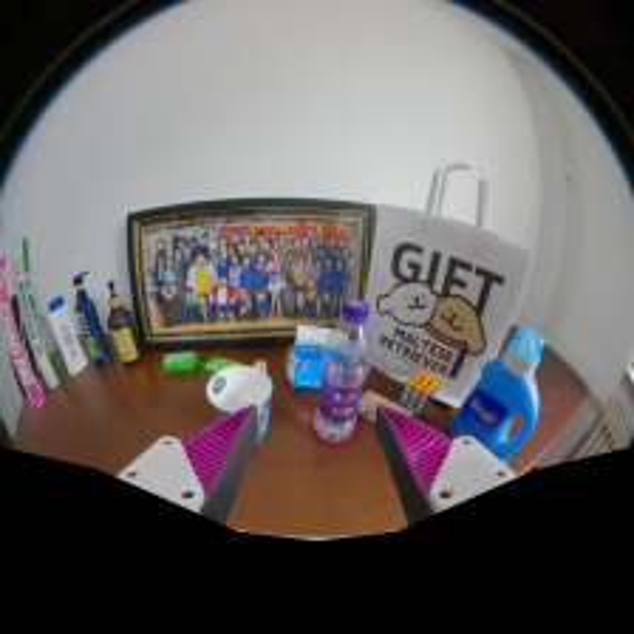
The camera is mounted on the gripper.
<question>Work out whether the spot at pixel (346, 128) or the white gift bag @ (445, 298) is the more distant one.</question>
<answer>spot at pixel (346, 128)</answer>
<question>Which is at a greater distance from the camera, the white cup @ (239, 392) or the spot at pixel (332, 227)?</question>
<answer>spot at pixel (332, 227)</answer>
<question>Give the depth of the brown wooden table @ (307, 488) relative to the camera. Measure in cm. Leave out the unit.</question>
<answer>29.0</answer>
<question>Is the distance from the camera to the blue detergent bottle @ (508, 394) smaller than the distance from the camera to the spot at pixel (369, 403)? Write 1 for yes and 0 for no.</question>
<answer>1</answer>
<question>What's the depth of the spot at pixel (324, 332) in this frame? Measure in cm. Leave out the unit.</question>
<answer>45.8</answer>
